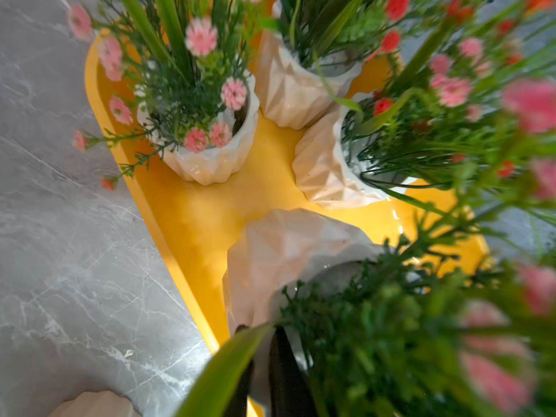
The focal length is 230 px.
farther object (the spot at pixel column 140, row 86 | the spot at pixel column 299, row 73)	The spot at pixel column 299, row 73
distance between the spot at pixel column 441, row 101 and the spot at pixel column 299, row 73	102 mm
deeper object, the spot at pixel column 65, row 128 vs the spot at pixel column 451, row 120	The spot at pixel column 65, row 128
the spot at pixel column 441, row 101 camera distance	111 mm
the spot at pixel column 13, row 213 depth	192 mm
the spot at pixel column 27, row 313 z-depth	192 mm
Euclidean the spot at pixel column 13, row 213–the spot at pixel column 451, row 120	341 mm
